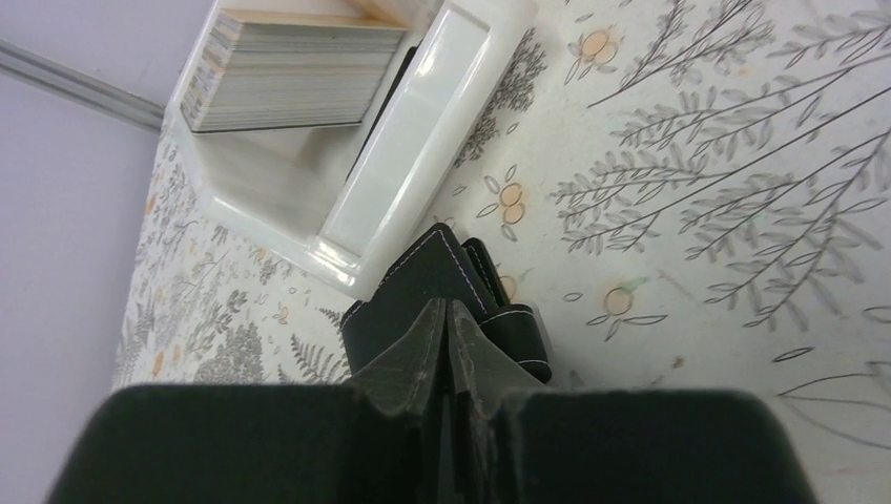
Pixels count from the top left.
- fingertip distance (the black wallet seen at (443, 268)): 2 centimeters
